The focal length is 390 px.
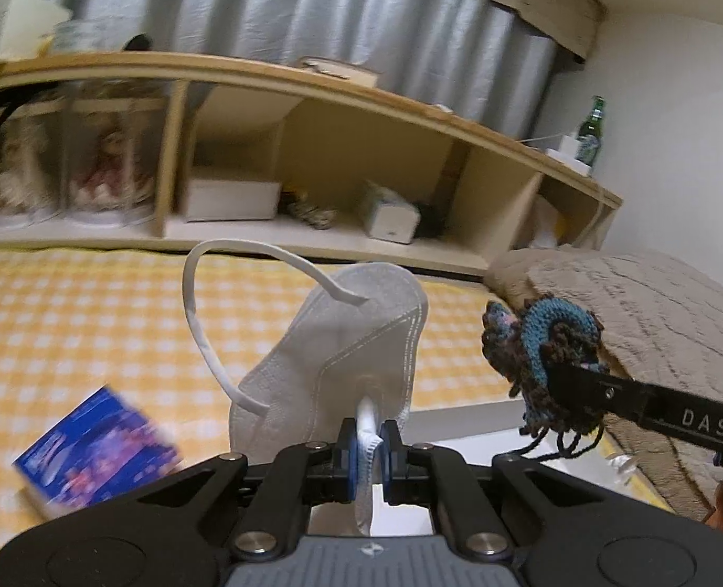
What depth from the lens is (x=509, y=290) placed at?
2.479 feet

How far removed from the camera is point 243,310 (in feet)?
1.655

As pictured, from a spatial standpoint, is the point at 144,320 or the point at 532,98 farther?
the point at 532,98

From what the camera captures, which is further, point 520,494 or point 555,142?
point 555,142

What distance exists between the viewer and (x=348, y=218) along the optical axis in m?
0.862

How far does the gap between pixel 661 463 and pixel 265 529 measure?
639mm

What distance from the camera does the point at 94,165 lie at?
552 millimetres

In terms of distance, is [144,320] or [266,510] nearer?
[266,510]

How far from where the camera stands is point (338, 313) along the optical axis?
0.488 feet

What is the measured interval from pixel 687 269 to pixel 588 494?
32.78 inches

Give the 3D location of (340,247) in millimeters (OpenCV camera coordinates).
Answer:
(-37, -83, 706)

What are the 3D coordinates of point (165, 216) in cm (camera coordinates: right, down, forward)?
(-30.3, -12.6, 54.7)

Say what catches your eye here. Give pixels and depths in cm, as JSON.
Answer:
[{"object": "bed", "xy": [83, 321], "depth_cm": 38.7}, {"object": "white folded face mask", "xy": [331, 352], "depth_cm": 14.8}, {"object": "blanket", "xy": [660, 310], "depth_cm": 52.1}]

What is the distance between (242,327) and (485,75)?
90.1cm

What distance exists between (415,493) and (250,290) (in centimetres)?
48.9

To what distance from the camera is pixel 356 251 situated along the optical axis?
0.717m

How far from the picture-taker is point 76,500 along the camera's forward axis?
18.7cm

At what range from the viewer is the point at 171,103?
1.532 feet
